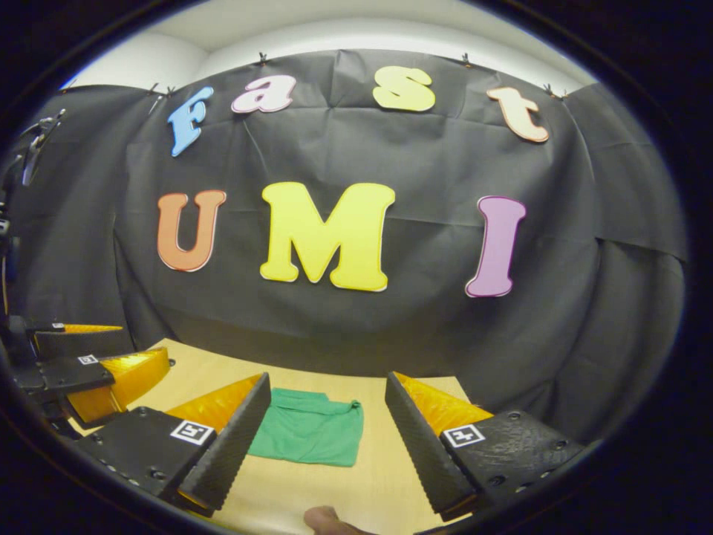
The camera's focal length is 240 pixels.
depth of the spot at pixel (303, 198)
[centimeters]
60.2 cm

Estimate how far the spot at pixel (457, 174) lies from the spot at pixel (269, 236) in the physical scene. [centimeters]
55.9 cm

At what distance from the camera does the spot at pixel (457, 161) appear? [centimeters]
56.6 cm

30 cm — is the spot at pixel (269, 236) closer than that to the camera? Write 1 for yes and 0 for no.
0

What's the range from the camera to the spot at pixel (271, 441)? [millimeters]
374 mm

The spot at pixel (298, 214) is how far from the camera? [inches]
23.9 in

